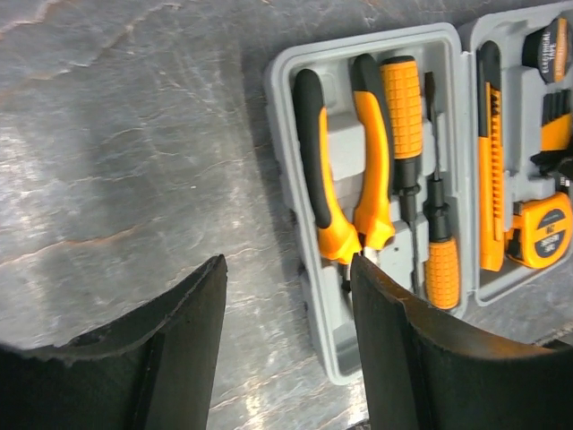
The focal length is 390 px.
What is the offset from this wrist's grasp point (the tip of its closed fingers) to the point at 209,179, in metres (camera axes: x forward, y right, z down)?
(0.051, -0.040, -0.037)

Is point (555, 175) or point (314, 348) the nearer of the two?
point (314, 348)

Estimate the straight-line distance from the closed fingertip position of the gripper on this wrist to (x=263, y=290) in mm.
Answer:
86

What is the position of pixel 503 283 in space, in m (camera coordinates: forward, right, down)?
(0.298, 0.170, 0.054)

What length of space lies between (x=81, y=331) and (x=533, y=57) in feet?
1.065

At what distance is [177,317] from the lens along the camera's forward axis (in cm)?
8.7

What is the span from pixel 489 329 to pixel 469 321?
0.033 m

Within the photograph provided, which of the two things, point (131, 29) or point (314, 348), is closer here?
point (131, 29)

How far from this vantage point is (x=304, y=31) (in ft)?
0.666

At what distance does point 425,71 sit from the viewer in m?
0.225

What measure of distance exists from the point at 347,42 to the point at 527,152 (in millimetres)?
175

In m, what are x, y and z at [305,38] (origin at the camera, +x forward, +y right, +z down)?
(0.204, 0.010, -0.093)

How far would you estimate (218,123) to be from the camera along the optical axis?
0.195m

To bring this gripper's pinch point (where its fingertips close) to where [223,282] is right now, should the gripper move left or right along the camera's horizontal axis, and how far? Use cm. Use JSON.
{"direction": "left", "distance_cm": 2.3}

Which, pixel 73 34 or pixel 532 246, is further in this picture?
pixel 532 246

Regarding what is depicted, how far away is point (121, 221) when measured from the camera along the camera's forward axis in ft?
0.612

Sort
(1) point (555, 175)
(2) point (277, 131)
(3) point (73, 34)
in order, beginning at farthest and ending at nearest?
(1) point (555, 175), (2) point (277, 131), (3) point (73, 34)

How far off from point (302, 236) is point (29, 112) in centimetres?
13.6

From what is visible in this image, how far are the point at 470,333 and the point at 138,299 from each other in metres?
0.167

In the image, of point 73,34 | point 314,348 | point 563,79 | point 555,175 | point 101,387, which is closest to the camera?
point 101,387

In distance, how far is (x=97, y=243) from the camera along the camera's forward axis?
18.4cm

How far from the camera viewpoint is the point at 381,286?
10.8cm

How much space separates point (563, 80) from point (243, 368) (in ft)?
1.001

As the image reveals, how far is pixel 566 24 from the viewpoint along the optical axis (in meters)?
0.264

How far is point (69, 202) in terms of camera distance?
175mm

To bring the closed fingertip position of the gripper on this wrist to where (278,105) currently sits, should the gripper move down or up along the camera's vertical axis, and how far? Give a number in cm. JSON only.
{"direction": "up", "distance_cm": 7.1}

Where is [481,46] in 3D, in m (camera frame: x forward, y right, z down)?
(0.233, 0.119, -0.103)
